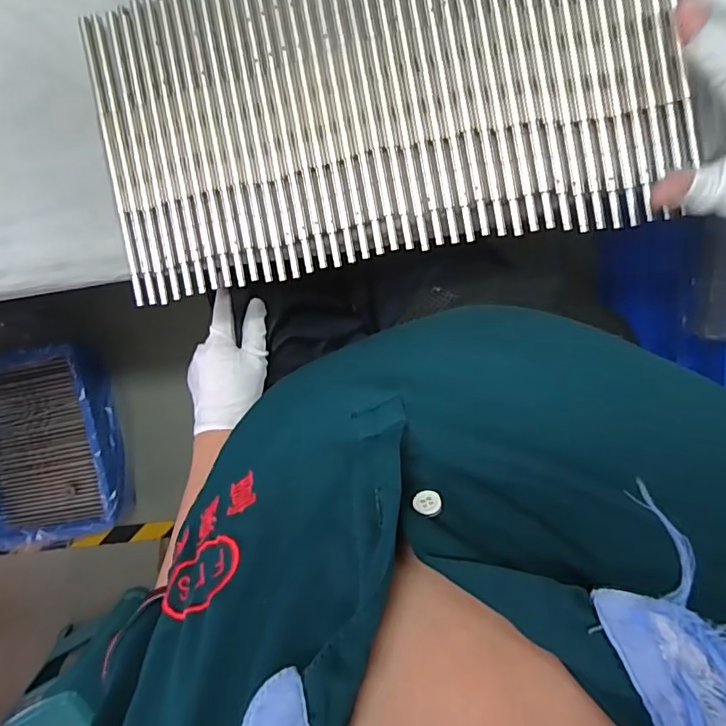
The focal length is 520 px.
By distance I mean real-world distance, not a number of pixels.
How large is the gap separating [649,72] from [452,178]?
0.130 meters

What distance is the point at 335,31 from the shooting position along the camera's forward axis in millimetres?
331

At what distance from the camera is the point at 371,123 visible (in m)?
0.341

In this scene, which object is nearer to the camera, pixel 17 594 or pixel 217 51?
pixel 217 51

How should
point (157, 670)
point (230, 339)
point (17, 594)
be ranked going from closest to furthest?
point (157, 670) < point (230, 339) < point (17, 594)

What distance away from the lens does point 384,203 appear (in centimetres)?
34.9

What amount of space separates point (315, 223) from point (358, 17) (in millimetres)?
138

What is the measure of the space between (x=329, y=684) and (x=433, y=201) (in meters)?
0.281

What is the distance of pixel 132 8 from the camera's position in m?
0.338

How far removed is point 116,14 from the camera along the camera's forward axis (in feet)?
1.111

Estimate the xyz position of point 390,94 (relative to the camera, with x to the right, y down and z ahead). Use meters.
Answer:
(0.016, -0.181, 0.337)

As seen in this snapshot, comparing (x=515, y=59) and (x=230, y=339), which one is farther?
(x=230, y=339)

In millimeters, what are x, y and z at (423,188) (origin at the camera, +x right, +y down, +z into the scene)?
(37, -119, 346)

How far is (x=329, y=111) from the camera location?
341 mm

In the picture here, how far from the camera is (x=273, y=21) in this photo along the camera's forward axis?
0.334 m

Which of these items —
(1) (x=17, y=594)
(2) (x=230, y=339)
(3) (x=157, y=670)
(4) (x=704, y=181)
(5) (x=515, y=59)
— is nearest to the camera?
(3) (x=157, y=670)

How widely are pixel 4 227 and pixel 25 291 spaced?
0.052 metres

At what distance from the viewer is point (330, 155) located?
34.6 cm

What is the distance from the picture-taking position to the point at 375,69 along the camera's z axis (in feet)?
1.098

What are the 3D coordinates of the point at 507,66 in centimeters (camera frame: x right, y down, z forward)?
(9.0, -19.2, 33.0)

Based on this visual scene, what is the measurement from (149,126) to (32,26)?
0.121 m

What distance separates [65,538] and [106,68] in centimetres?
111.6

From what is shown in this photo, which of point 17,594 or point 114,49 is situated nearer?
point 114,49
